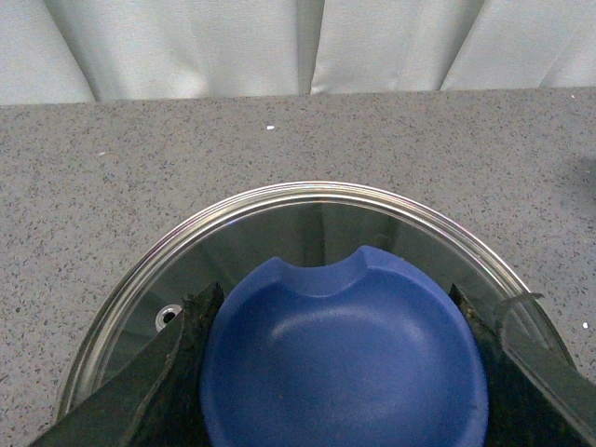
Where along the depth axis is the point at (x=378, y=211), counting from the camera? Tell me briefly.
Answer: Somewhere near 0.16 m.
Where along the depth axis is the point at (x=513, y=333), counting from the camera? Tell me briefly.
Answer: Somewhere near 0.08 m.
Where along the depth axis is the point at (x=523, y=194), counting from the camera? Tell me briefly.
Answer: Somewhere near 0.29 m.
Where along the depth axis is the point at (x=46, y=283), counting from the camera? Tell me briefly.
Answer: Somewhere near 0.23 m.
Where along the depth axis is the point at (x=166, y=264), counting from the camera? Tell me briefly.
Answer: Somewhere near 0.14 m.
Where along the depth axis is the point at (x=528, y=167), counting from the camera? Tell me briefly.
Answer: Somewhere near 0.30 m.
